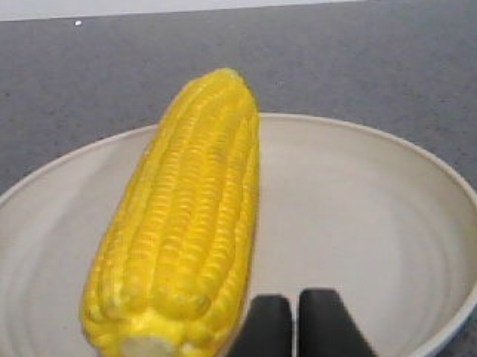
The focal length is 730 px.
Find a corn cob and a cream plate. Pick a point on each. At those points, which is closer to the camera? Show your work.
Corn cob: pixel (162, 302), depth ≈ 21.6 cm
Cream plate: pixel (365, 217), depth ≈ 29.9 cm
Compare the depths: 21.6 < 29.9
Closer to the camera: corn cob
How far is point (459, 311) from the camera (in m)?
0.221
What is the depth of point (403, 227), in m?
0.290
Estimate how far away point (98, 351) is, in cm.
22.8
